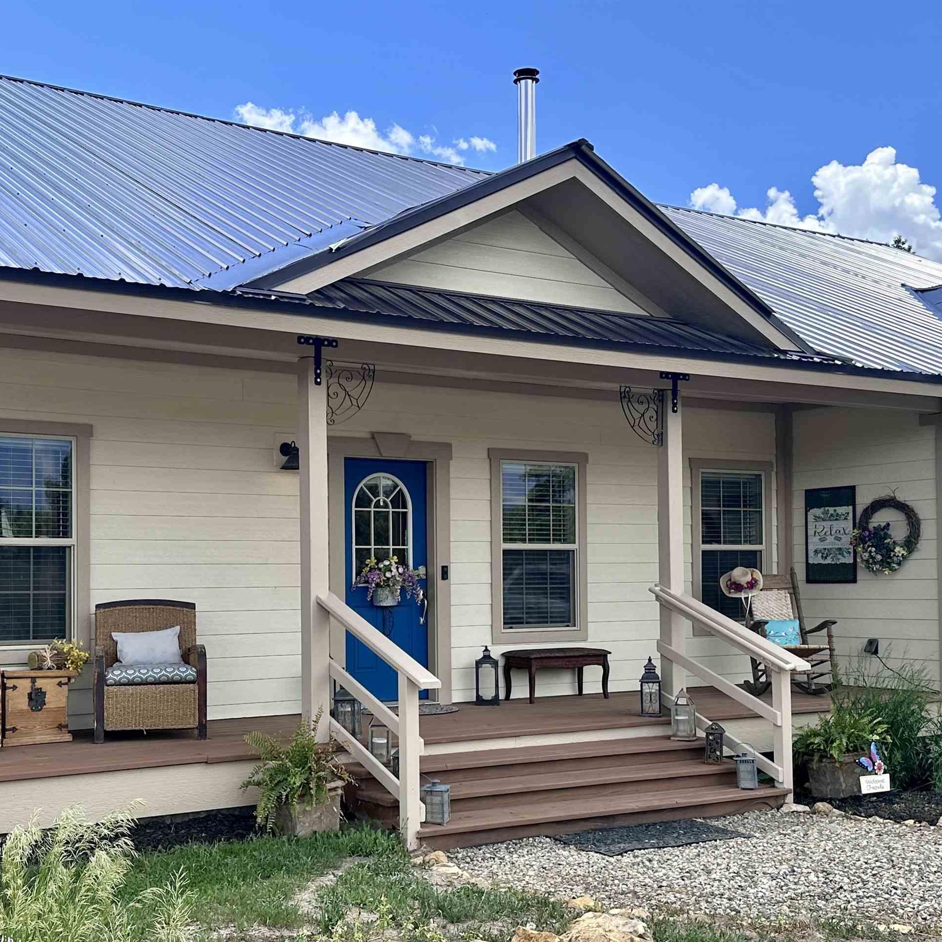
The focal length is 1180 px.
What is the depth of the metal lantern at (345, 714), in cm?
687.1
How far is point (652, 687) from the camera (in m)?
7.941
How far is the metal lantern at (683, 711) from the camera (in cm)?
775.4
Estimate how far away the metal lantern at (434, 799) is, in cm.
633.6
